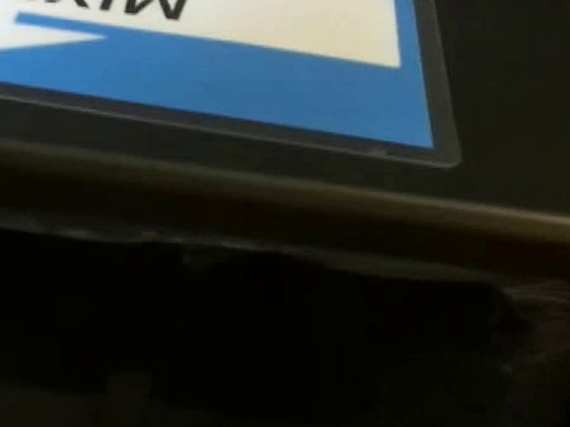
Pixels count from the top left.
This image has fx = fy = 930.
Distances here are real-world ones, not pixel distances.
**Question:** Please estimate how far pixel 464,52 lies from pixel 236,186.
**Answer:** Looks like 9.9 centimetres.

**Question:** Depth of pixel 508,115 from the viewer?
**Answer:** It's roughly 26.2 centimetres from the lens.

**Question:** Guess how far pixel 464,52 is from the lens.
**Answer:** Its depth is about 28.7 centimetres.

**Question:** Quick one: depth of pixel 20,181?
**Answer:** Looks like 22.3 centimetres.

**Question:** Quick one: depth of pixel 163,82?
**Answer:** Depth: 24.7 centimetres.

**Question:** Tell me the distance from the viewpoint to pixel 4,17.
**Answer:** Estimated at 26.1 centimetres.

